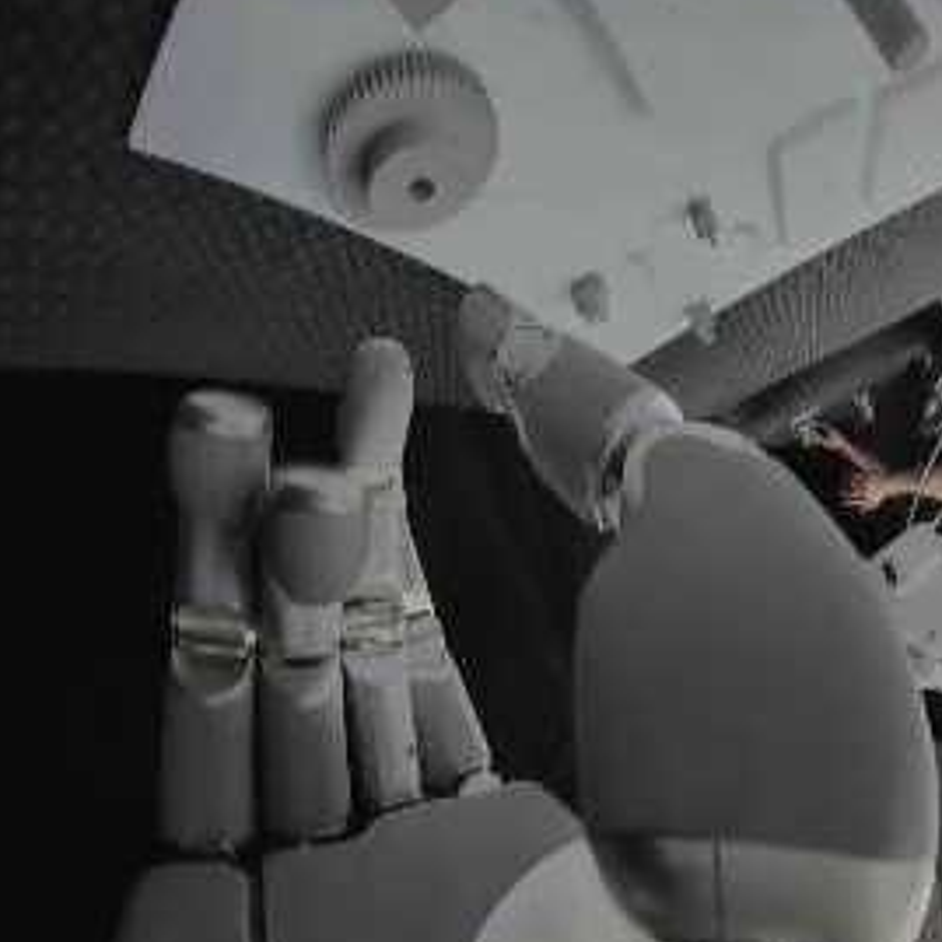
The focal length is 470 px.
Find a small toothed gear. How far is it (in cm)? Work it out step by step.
Pixel: (411, 134)
Opposite edges: (409, 54), (409, 229)
Apparent size = 229 - 54 = 175 px
Real size ~ 4.9 cm
Depth = focal length * real size / apparent size = 470 * 4.9 / 175 = 13.2 cm
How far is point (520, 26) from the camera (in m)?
0.116
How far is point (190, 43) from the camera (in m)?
0.086
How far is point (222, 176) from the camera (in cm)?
12.8
